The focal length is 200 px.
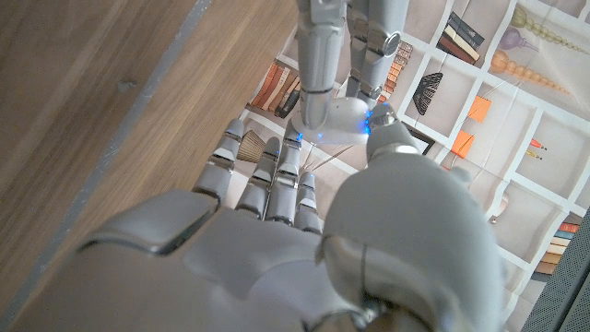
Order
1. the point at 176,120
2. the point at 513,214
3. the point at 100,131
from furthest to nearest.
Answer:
the point at 513,214 > the point at 176,120 > the point at 100,131

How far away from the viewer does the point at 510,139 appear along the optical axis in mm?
507

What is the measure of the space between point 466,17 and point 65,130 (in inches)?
31.65

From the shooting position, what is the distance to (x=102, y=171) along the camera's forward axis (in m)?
0.28

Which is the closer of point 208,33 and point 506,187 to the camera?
point 208,33

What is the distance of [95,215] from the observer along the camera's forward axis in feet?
1.02

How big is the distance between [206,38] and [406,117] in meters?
0.47

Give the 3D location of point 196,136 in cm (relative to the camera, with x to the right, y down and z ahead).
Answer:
(-21.4, -7.0, 42.9)

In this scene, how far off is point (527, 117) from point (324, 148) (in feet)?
1.64

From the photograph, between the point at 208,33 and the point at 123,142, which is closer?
the point at 123,142

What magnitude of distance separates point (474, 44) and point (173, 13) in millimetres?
662

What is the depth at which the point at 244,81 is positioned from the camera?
47.7cm

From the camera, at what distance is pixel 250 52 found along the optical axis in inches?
17.19

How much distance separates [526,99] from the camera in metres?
0.51

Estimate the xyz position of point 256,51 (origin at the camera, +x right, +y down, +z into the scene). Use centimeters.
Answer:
(-9.3, -25.0, 45.5)

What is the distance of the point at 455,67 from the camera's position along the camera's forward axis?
520 millimetres

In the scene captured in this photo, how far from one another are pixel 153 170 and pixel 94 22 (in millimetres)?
225

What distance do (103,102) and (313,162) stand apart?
0.41m

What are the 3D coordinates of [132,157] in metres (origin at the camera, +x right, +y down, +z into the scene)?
(-0.255, -0.023, 0.314)

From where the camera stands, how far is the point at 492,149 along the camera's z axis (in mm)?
509

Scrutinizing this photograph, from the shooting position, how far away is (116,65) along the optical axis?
231 mm

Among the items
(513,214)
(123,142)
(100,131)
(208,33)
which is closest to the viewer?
(100,131)

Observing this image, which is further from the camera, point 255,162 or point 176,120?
point 255,162
